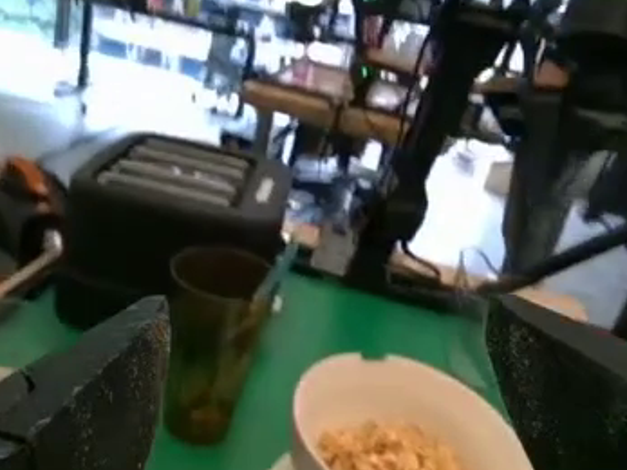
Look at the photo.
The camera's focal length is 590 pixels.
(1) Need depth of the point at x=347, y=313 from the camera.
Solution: roughly 806 mm
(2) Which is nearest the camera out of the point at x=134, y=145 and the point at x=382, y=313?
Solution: the point at x=134, y=145
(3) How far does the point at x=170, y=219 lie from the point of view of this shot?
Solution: roughly 573 mm
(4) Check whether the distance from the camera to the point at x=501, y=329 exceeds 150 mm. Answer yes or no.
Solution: no
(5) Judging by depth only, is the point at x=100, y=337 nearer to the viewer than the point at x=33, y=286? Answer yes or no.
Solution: yes
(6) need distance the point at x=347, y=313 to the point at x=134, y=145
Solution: roughly 357 mm
